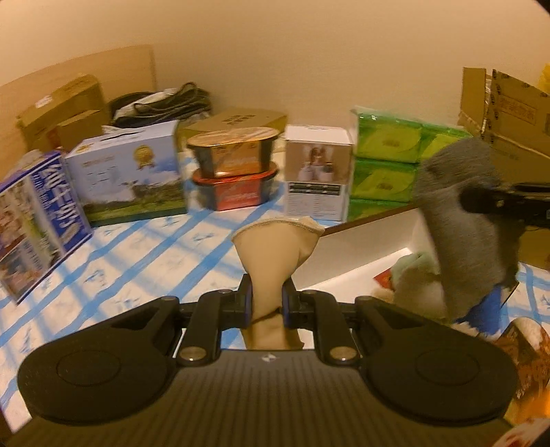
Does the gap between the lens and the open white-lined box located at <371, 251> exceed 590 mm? no
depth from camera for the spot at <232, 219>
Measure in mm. approx. 580 mm
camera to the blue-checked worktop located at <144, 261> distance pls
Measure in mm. approx. 466 mm
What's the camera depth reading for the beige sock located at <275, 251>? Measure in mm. approx. 148 mm
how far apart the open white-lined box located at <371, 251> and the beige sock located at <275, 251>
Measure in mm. approx. 341 mm
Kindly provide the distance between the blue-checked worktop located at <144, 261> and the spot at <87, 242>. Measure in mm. approx. 197 mm
